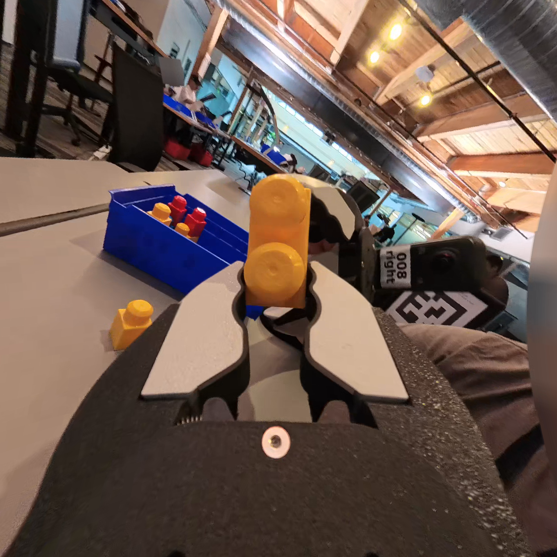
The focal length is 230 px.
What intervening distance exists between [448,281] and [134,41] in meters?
2.930

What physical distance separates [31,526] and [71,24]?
41.23 inches

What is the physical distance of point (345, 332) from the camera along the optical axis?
0.270ft

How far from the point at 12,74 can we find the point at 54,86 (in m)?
2.593

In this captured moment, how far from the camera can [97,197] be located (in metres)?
0.496

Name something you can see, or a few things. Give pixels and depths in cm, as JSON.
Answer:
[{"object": "small yellow block", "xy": [131, 324], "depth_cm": 26.3}, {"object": "tabletop", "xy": [45, 286], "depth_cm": 28.1}, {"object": "blue bin", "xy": [168, 253], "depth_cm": 37.7}]

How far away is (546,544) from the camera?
0.740 feet

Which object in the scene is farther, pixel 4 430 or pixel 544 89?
pixel 544 89

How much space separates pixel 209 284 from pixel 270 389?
30.4 cm

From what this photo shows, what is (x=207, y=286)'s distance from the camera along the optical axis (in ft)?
0.340

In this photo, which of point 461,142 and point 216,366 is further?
point 461,142

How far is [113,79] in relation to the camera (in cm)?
95.0

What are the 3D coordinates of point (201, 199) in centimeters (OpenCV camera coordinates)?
(-33.2, -34.0, 100.2)

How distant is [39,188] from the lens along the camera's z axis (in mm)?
416

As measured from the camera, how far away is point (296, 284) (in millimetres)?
104

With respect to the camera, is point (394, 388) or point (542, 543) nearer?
point (394, 388)

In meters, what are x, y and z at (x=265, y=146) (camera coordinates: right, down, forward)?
(-0.134, -1.373, 2.428)

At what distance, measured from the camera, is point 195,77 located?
14.475 feet
